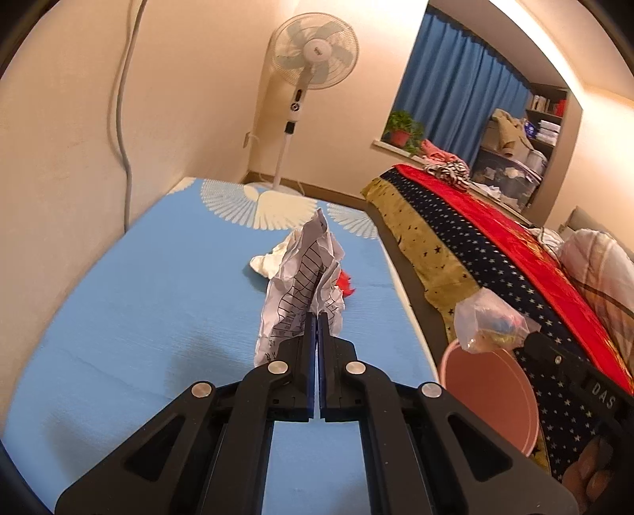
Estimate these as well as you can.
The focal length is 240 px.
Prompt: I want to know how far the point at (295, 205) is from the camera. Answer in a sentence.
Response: The z-distance from the camera to the point at (295, 205) is 0.537 m.

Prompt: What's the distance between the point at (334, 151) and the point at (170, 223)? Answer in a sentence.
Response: The segment joining the point at (334, 151) and the point at (170, 223) has a length of 1.331 m.

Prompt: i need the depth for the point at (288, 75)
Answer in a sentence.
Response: Judging by eye, the point at (288, 75) is 0.970 m from the camera.

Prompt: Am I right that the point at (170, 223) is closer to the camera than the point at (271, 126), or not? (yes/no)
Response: yes

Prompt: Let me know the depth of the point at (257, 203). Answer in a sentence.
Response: From the viewpoint of this photo, the point at (257, 203) is 0.502 m away.

